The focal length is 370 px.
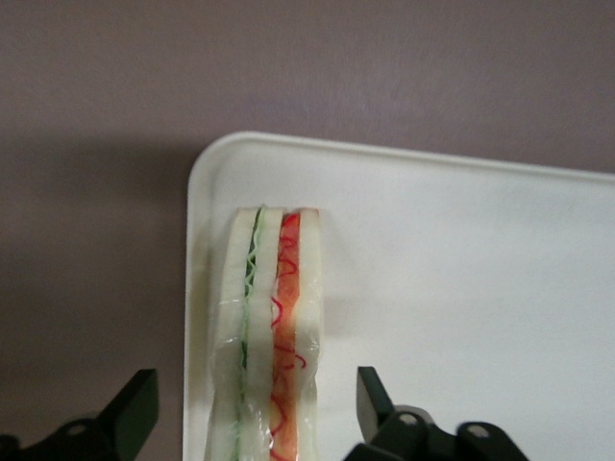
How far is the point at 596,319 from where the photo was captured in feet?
0.84

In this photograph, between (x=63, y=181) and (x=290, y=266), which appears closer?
(x=290, y=266)

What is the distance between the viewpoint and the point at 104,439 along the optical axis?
0.322ft

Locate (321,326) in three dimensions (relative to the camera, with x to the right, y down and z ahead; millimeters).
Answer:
(7, 58, 240)

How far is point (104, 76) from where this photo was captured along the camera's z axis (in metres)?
0.20

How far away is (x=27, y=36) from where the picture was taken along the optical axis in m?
0.19

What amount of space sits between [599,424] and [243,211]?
12.03 inches

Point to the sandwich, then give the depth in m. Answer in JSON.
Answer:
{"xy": [269, 336], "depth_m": 0.159}

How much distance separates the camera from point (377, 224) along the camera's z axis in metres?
0.23

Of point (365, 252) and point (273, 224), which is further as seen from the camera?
point (365, 252)

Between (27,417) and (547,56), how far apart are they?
1.287 feet

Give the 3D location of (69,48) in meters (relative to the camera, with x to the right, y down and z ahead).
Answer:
(-0.125, -0.097, 0.193)

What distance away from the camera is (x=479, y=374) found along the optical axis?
25.9 centimetres

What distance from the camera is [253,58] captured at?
201 mm

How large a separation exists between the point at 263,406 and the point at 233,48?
0.18 meters

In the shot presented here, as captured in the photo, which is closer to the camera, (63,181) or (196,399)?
(63,181)

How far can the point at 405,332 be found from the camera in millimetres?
246

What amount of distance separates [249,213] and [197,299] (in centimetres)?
6.4
